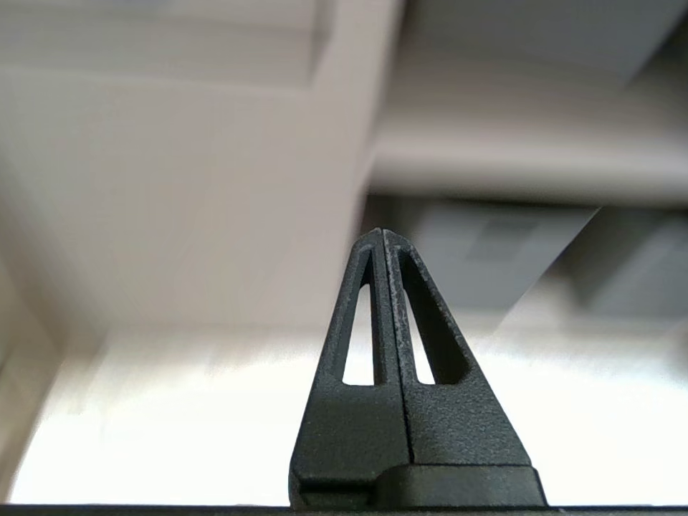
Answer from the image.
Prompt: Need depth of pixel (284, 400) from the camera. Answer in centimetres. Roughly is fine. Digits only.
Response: 76

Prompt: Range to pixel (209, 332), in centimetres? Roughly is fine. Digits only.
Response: 81

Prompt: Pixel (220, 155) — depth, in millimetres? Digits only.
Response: 531

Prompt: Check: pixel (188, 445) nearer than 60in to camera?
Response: yes

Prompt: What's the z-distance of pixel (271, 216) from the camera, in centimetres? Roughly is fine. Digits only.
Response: 62

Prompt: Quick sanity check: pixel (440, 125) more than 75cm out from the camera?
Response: no

